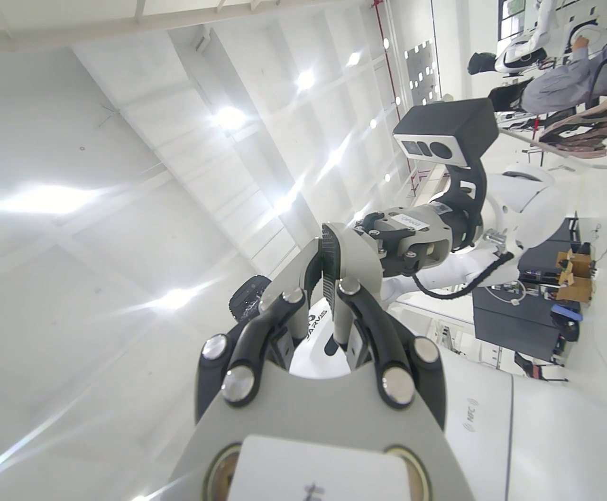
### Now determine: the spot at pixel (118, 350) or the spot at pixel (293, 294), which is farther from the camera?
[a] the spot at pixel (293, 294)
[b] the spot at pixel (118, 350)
b

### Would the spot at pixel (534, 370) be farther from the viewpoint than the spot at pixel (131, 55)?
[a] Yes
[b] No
a

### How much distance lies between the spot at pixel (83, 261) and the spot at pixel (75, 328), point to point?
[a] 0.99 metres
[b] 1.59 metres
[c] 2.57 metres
a

